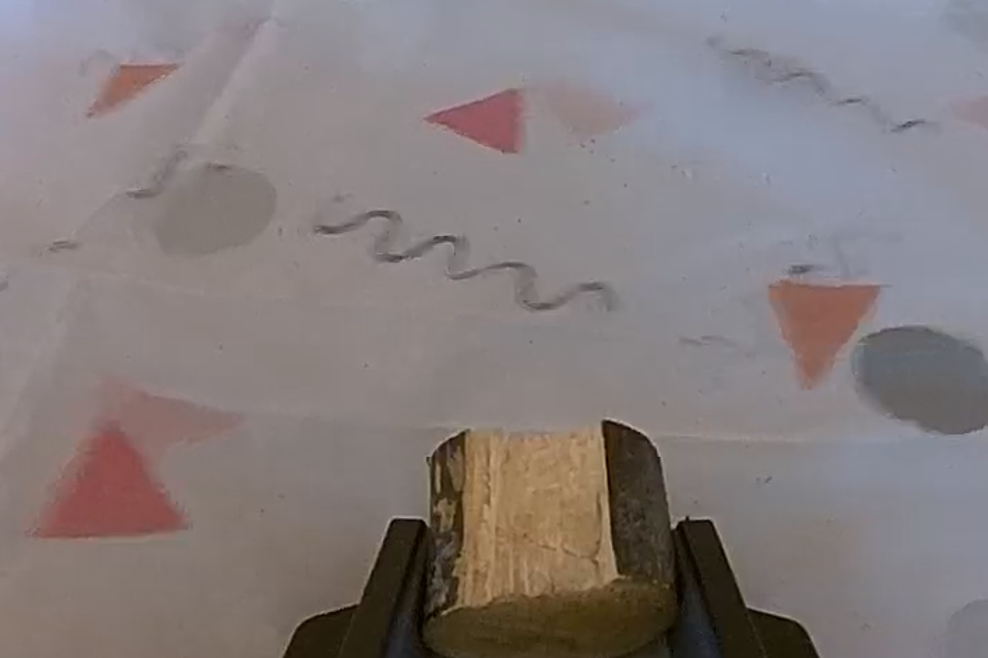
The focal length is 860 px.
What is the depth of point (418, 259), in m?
0.17
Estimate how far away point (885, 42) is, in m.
0.24
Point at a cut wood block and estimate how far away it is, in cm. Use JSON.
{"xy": [548, 534], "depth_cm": 10.2}
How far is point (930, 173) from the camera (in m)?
0.20
